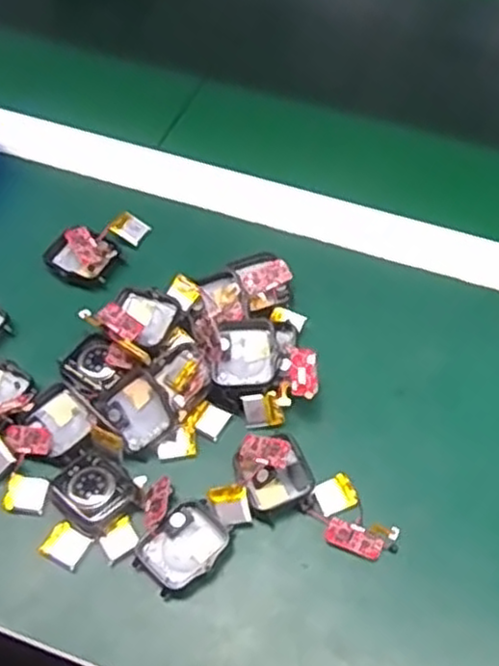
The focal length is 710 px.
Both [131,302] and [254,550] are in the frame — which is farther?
[131,302]

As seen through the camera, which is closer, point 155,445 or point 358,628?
point 358,628

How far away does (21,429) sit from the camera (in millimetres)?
409

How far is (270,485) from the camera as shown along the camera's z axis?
15.15 inches

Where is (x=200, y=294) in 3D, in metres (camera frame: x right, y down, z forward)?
(-0.029, -0.023, 0.446)

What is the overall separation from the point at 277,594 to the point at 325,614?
0.087 feet

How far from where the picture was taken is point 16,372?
0.434 meters

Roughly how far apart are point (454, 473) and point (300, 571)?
102mm

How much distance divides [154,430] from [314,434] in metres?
0.091

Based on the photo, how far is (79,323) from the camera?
450 mm

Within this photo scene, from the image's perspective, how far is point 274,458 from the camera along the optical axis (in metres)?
0.379

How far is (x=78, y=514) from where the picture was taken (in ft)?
1.243

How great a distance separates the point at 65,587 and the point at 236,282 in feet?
0.659

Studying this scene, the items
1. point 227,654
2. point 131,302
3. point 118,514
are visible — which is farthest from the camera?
point 131,302

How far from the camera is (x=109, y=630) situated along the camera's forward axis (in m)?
0.349

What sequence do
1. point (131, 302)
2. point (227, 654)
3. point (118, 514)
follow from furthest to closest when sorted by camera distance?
point (131, 302) > point (118, 514) > point (227, 654)

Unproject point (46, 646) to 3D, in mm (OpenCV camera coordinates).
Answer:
(-100, 156, 350)

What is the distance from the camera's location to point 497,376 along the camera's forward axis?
420 millimetres

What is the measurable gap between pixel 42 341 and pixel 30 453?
78mm

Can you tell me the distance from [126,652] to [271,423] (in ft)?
0.467

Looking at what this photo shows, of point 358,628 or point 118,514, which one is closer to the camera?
point 358,628

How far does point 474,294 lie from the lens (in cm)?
45.9

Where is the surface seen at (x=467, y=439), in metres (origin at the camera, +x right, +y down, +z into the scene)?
(0.126, 0.062, 0.396)
